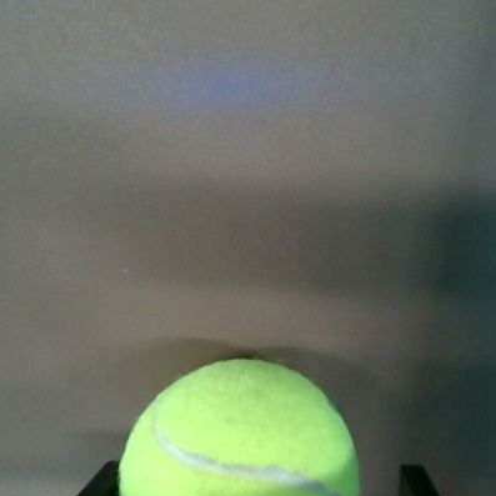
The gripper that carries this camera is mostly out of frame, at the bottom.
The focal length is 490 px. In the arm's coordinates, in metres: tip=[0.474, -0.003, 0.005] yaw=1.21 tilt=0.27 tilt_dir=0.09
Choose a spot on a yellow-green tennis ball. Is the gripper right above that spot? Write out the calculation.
Yellow-green tennis ball: pixel (239, 475)
Going straight down, the gripper lands at: (268, 462)
Gap right in the picture ≈ -0.009 m
Gap up in the picture ≈ 0.033 m, ignoring height (the point only appears below the landing spot because of the viewpoint)
Picture right, in the arm's axes = (cos(yaw), sin(yaw)) = (cos(1.21), sin(1.21)) = (0.353, 0.936)
Picture up, in the arm's axes = (-sin(yaw), cos(yaw)) = (-0.936, 0.353)
Move = gap right × picture right + gap up × picture up = -0.009 × (0.353, 0.936) + 0.033 × (-0.936, 0.353) = (-0.034, 0.003) m
New position = tip + move = (0.474, -0.003) + (-0.034, 0.003) = (0.440, 0.000) m
Distance to move = √((-0.034)² + 0.003²) = 0.034 m
Lined up (within 0.02 m)? 0.034 ≥ 0.02, so no
